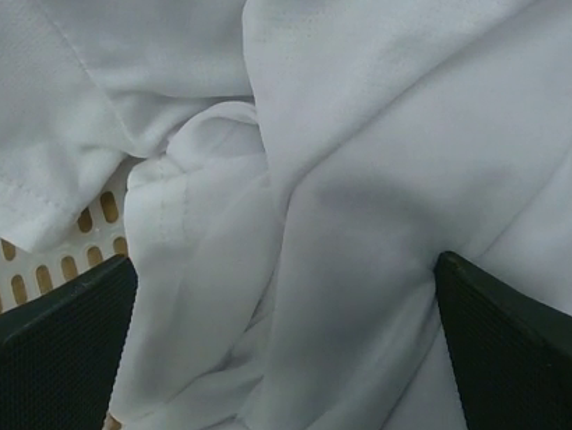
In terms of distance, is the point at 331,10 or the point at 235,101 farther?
the point at 235,101

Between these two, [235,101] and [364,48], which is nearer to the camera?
[364,48]

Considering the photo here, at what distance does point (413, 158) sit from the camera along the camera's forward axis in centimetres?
12.7

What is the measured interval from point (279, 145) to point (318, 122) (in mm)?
12

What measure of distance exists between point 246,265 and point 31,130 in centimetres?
6.7

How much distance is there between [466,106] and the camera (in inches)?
5.06

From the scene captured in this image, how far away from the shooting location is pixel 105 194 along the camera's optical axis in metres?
0.178

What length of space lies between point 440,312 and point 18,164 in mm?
122

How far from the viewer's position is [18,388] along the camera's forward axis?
0.303 feet

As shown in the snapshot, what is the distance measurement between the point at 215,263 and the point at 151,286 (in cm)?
2.0

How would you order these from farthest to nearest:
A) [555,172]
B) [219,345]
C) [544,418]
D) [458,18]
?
[219,345] → [555,172] → [458,18] → [544,418]

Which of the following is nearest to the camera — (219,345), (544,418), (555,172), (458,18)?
(544,418)

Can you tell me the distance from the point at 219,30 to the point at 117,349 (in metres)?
0.082

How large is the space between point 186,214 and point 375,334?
0.196 feet

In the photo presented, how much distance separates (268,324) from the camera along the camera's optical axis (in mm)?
157

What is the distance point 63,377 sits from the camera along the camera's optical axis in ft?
0.355

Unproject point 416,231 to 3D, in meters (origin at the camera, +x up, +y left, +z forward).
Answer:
(-0.004, -0.032, 0.133)

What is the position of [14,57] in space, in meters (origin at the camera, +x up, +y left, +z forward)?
(0.035, 0.060, 0.120)

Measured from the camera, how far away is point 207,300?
0.153 m

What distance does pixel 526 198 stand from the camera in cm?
13.3

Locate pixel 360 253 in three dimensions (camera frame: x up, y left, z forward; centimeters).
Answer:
(-0.9, -1.8, 13.3)

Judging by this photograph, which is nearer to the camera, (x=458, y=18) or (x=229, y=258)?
(x=458, y=18)

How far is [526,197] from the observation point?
0.133 meters
